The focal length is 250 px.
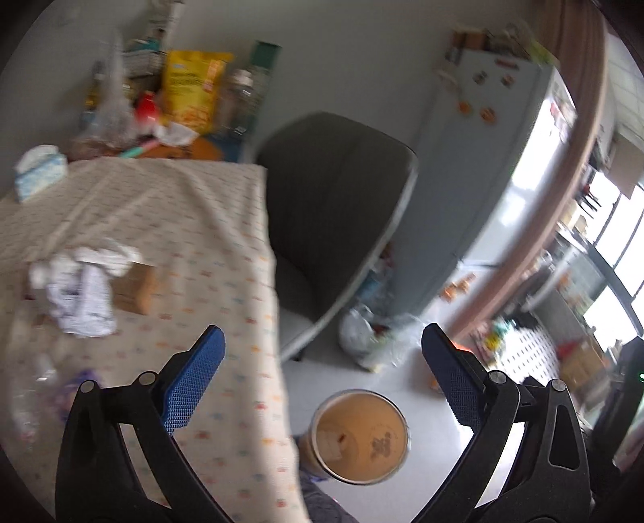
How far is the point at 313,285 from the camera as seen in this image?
28.13 inches

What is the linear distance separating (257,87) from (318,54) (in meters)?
0.279

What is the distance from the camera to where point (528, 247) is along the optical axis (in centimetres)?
86.5

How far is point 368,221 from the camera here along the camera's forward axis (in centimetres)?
55.9

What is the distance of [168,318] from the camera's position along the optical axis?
20.2 centimetres

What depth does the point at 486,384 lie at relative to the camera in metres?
0.062

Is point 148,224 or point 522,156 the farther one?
point 522,156

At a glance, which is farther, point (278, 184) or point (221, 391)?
point (278, 184)

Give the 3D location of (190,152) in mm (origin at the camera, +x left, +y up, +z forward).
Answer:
(337, 270, 529)

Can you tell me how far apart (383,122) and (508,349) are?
175.0 cm

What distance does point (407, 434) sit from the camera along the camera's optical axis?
1.465 feet

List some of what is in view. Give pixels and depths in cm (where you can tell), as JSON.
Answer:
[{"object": "tissue pack", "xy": [40, 171]}, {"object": "bin", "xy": [360, 437], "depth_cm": 58.0}, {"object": "small brown box", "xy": [135, 292], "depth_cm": 18.2}, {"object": "yellow snack bag", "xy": [193, 91], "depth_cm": 54.0}, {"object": "hanging tablecloth", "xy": [181, 258], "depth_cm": 26.4}]

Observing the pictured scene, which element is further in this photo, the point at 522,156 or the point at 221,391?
the point at 522,156

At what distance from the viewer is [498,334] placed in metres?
1.224

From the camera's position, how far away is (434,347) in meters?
0.095

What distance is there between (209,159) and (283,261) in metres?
0.381

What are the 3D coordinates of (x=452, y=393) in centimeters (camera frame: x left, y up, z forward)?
(-5.0, -5.2, 7.5)

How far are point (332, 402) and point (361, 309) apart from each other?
1.641 ft
